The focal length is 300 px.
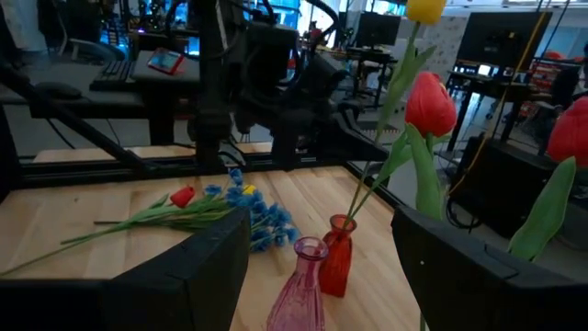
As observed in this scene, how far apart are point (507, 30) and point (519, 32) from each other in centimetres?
11.2

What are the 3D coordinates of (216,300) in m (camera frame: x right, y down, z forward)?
(-0.020, 0.033, 0.073)

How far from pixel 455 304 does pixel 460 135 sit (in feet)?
12.63

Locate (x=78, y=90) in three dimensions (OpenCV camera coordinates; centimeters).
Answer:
(-63.9, -22.6, 86.3)

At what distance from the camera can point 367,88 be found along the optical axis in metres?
5.04

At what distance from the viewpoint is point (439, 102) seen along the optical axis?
0.18 m

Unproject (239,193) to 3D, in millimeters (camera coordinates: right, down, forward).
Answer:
(-101, 46, 527)

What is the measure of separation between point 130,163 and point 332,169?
47.6 centimetres

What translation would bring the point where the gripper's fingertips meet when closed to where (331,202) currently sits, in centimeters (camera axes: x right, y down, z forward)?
(6.4, 5.7, 53.5)

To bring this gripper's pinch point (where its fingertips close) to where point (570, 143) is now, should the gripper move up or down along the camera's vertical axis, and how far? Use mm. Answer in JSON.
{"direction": "up", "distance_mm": 33}

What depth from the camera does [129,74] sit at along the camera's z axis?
106.0 centimetres

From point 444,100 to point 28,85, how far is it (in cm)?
62.8

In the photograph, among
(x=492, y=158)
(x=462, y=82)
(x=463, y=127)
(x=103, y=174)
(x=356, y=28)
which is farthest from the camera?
(x=356, y=28)

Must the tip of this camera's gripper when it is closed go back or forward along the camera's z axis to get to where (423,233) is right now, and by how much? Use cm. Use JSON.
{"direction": "back", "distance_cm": 2.4}

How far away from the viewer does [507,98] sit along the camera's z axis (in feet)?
8.12

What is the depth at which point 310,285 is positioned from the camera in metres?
0.30

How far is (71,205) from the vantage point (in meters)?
0.52

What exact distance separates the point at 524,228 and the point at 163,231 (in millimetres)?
480

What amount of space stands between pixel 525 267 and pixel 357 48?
4.90 m

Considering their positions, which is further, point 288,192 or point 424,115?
point 288,192

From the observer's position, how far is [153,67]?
96.8 cm

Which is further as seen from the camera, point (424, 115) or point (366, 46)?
point (366, 46)

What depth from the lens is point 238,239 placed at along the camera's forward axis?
8.8 cm

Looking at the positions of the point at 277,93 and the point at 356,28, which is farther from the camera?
the point at 356,28

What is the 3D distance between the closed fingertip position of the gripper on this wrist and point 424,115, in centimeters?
11.5

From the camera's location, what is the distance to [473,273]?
0.213ft

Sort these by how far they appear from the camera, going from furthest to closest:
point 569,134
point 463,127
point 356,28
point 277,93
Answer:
point 356,28
point 463,127
point 277,93
point 569,134
